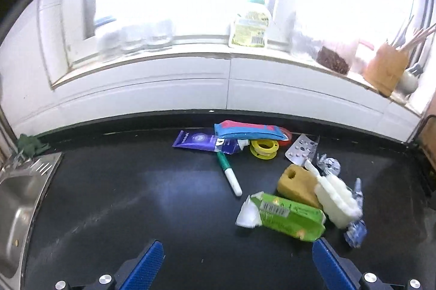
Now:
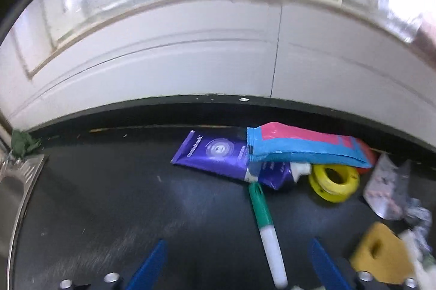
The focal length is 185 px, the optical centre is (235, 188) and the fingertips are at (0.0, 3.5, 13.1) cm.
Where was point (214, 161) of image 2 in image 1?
[197, 143]
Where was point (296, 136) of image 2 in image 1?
[240, 126]
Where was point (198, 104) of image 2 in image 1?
[185, 114]
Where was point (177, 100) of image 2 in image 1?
[172, 112]
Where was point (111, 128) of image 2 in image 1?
[124, 131]
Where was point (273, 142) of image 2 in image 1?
[227, 129]
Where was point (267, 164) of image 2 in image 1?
[226, 143]
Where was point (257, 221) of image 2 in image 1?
[223, 167]
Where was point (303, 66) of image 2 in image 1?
[243, 90]
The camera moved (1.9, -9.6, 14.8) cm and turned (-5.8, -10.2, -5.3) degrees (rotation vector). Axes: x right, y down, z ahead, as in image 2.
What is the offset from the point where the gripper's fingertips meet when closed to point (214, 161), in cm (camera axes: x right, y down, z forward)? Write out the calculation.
In image 1: (197, 143)
Lens distortion: too large to triangulate
Depth by eye ≈ 19.4 cm
Right of the camera = (x − centre x) × depth ÷ focal length = (214 − 235) × 19.4 ÷ 185 = -2.2 cm
Down from the camera = (y − centre y) × depth ÷ focal length = (161 − 188) × 19.4 ÷ 185 = -2.8 cm
From the fingertips = (right, down, depth) − fingertips = (-2.2, -2.8, 19.4) − (0.0, 3.5, 13.1) = (-2.2, -6.3, 6.3) cm
Between the fingers? no
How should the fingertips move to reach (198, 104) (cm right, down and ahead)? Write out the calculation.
In image 1: (185, 114)
Lens distortion: too large to triangulate
Depth by eye ≈ 20.5 cm
Right of the camera ≈ -4.5 cm
Down from the camera ≈ -10.2 cm
From the fingertips = (right, down, depth) − fingertips = (-4.5, -10.2, 20.5) − (0.0, 3.5, 13.1) = (-4.5, -13.7, 7.4) cm
Between the fingers? no
